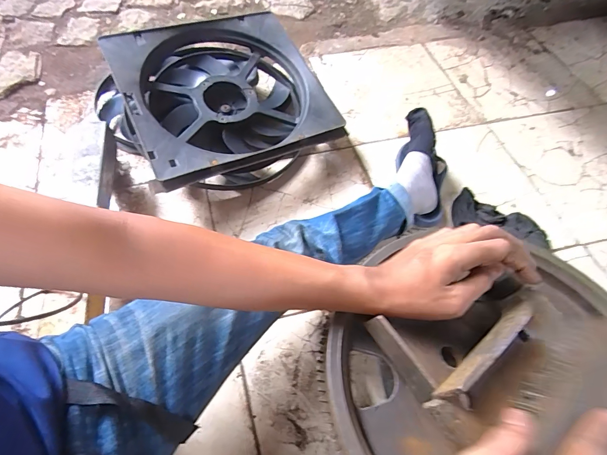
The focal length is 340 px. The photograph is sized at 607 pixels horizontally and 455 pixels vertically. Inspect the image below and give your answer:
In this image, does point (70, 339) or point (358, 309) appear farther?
point (70, 339)

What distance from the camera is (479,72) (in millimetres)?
1164

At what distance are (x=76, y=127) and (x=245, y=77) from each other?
484 mm

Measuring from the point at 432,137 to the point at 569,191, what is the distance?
399 millimetres

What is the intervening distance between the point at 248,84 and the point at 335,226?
1.717 feet

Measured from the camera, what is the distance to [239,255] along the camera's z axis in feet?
1.00

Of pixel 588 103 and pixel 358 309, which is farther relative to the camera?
pixel 588 103

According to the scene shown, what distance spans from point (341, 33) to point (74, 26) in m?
0.93

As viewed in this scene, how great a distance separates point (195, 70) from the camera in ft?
3.06

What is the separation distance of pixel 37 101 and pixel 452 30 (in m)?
1.39

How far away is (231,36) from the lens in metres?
0.93

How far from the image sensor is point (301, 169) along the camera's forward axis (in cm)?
90.0

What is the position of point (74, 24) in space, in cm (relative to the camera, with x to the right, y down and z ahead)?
(-78.6, -69.8, 110.9)

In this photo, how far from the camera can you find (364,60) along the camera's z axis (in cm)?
117.4

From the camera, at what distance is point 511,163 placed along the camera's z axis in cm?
95.8

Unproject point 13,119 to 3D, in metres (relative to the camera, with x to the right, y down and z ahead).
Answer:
(-0.816, -0.304, 0.894)

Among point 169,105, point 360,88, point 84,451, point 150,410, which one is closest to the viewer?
point 84,451

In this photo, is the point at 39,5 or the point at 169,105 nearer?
the point at 169,105

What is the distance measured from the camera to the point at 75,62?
1.05 metres

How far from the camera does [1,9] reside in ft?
3.58

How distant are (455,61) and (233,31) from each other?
2.404 feet

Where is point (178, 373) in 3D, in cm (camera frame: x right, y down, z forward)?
(-15.3, 17.7, 40.6)

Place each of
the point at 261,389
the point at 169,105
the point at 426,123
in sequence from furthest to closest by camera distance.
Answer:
the point at 169,105 → the point at 426,123 → the point at 261,389
